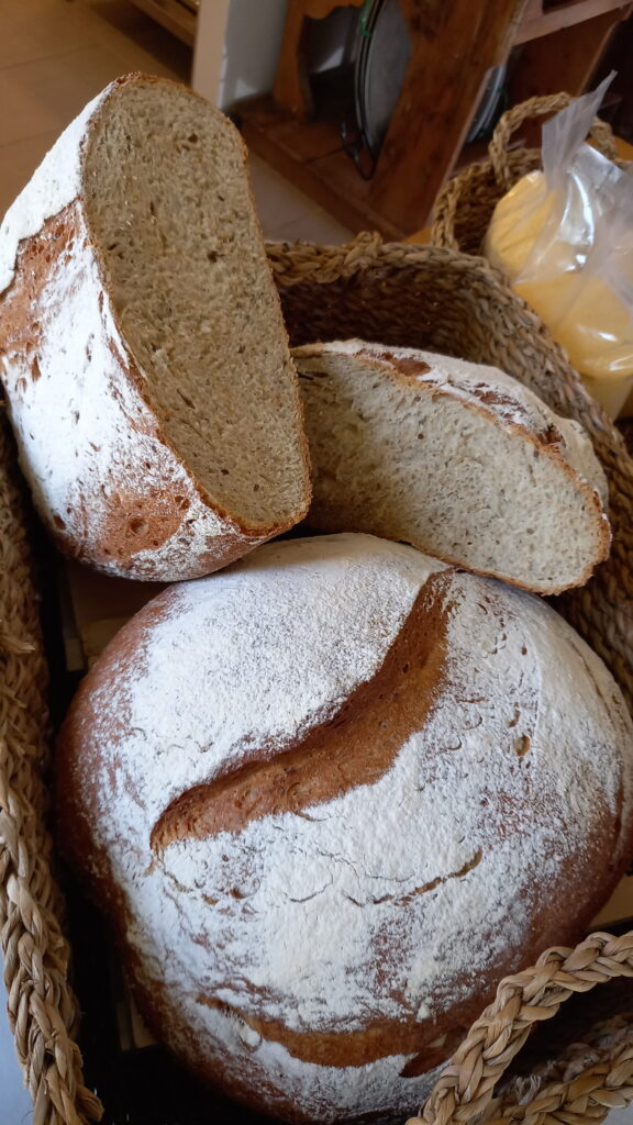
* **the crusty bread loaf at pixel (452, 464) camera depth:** 24 inches
